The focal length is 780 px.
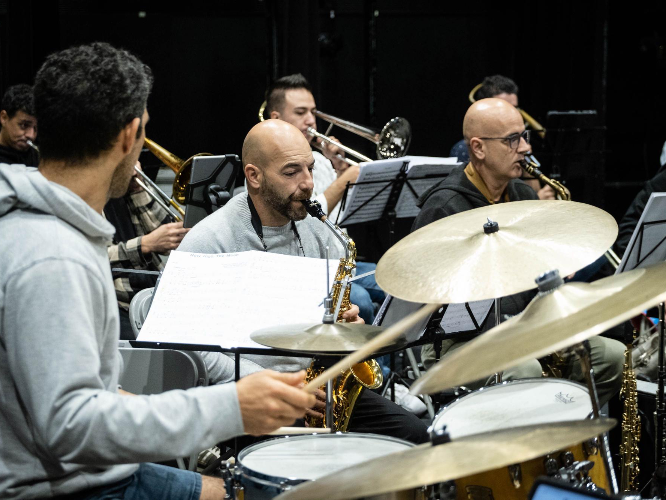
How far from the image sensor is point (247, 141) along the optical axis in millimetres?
3394

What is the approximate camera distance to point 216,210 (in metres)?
3.50

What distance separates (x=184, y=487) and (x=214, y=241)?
4.17 ft

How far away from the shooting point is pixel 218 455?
3047 millimetres

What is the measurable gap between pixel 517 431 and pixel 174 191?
3.29 m

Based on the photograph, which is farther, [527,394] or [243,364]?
[243,364]

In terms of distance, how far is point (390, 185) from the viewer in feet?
15.5

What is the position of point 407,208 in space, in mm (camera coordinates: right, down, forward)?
(489, -274, 5160)

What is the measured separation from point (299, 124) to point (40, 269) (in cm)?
391

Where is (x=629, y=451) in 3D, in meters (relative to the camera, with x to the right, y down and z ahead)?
(1.12, 0.76, 2.94)

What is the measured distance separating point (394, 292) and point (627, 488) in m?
1.53

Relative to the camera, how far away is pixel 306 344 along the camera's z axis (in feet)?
6.80

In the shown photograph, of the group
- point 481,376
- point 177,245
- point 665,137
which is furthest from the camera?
point 665,137

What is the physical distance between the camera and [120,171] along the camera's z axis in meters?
1.76

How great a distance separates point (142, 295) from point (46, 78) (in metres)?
1.55

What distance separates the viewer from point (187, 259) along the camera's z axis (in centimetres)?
250

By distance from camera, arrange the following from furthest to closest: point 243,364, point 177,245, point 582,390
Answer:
point 177,245 > point 243,364 > point 582,390

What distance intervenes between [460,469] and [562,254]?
88 centimetres

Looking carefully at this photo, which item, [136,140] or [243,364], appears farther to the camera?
[243,364]

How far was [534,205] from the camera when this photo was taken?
2.45 metres

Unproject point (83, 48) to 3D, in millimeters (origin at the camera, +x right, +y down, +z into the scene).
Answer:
(-531, -427, 1677)

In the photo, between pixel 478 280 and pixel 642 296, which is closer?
pixel 642 296

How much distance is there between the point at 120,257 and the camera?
4000 mm
